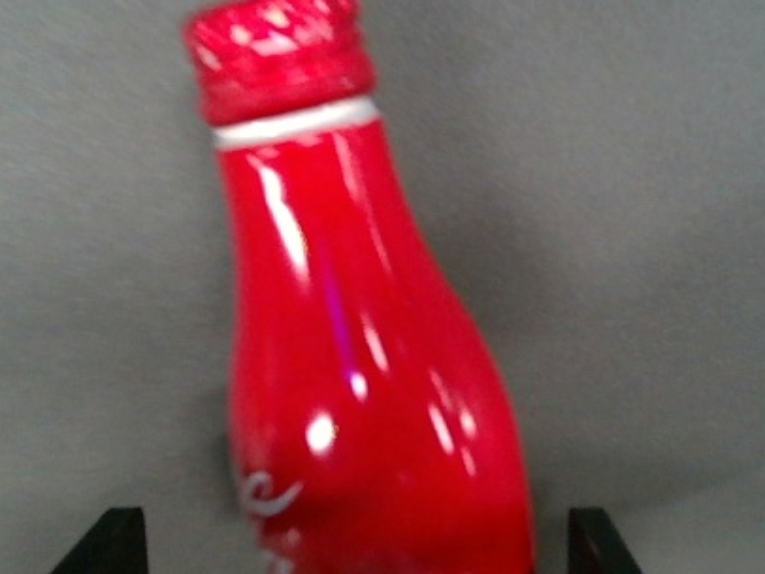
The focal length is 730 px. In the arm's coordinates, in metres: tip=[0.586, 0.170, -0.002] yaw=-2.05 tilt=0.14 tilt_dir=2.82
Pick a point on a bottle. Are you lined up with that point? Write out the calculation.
Bottle: pixel (379, 465)
Where the gripper would land: (349, 523)
Gap right in the picture ≈ 0.007 m
Gap up in the picture ≈ 0.027 m
Picture right, in the arm's axes = (cos(yaw), sin(yaw)) = (cos(-2.05), sin(-2.05)) = (-0.461, -0.887)
Picture up, in the arm's axes = (-sin(yaw), cos(yaw)) = (0.887, -0.461)
Move = gap right * picture right + gap up * picture up = 0.007 * (-0.461, -0.887) + 0.027 * (0.887, -0.461) = (0.021, -0.019) m
Target = tip + move = (0.586, 0.170) + (0.021, -0.019) = (0.607, 0.151) m
Length of the move = sqrt(0.021^2 + (-0.019)^2) = 0.028 m
Lined up (within 0.02 m)? 0.028 >= 0.02, so no
